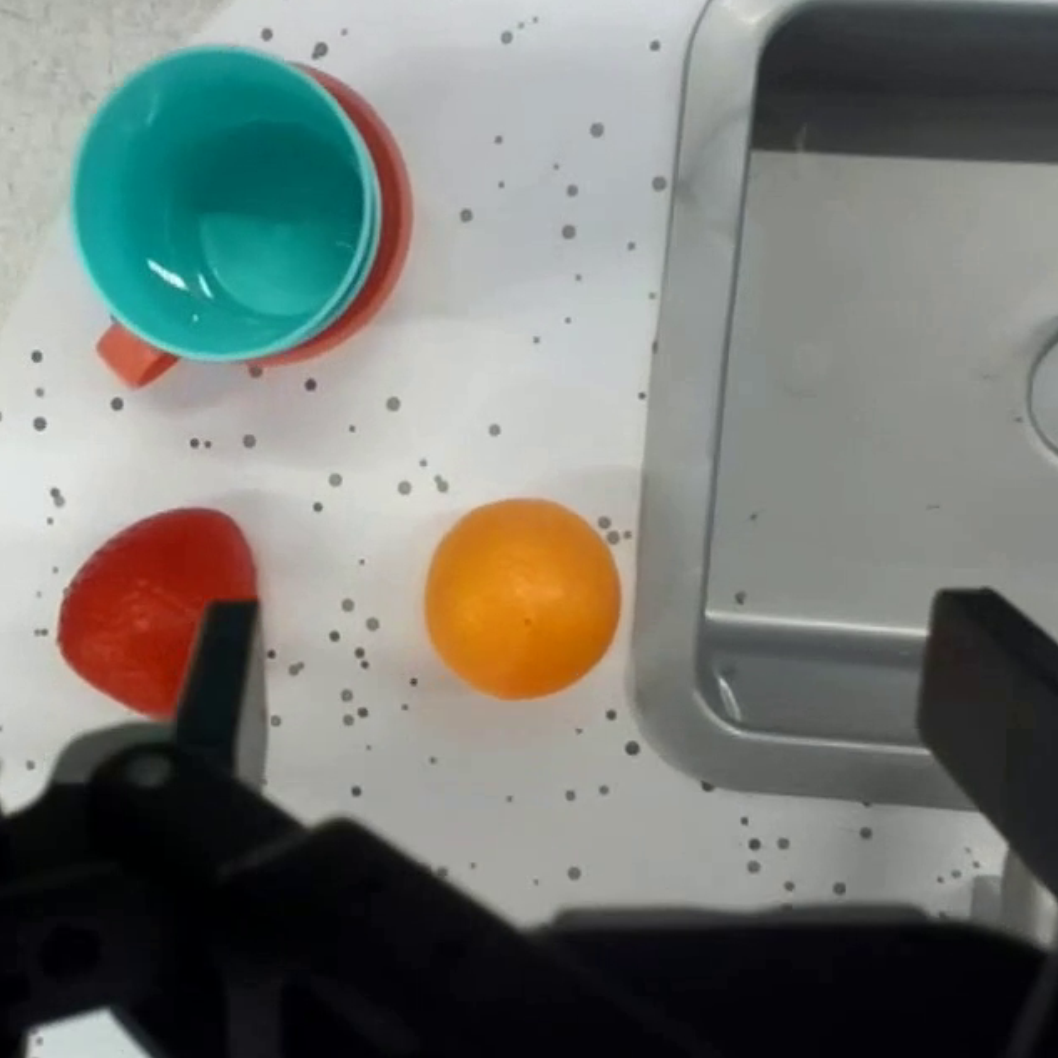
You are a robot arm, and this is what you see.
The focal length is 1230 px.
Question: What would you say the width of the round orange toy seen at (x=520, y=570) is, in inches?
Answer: 1.5 inches

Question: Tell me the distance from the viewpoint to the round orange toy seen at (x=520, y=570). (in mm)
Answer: 245 millimeters

